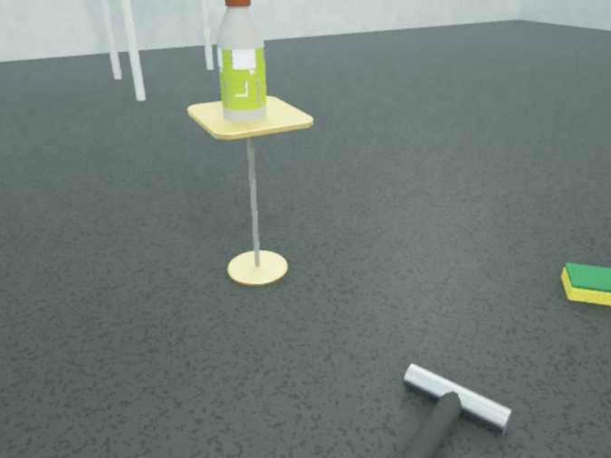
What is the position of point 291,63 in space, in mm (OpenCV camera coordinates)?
(-64, -748, 2271)

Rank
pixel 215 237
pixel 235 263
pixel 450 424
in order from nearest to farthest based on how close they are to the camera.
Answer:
1. pixel 450 424
2. pixel 235 263
3. pixel 215 237

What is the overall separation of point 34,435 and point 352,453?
322 mm

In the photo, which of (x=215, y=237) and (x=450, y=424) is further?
(x=215, y=237)

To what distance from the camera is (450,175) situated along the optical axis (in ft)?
3.635

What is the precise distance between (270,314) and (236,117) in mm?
264

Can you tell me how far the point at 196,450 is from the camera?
0.497m

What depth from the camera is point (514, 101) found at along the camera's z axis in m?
1.669

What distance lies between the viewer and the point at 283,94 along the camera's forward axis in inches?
69.57

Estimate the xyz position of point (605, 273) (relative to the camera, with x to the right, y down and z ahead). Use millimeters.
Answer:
(430, 64, 716)

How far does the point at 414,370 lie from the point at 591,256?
1.446 feet

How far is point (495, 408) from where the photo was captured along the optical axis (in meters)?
0.506

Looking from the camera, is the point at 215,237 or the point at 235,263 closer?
the point at 235,263

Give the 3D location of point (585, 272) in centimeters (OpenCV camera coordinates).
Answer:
(40.3, 6.2, 72.1)

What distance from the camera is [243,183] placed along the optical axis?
1079 mm

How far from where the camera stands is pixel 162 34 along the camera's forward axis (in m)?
2.612

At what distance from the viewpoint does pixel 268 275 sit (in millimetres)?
752

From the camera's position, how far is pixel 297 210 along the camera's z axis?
96.2cm

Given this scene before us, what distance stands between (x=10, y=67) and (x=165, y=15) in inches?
31.00

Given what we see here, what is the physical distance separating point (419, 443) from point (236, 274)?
377mm

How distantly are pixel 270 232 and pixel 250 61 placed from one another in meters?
0.357

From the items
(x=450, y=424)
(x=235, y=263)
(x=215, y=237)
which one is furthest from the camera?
(x=215, y=237)
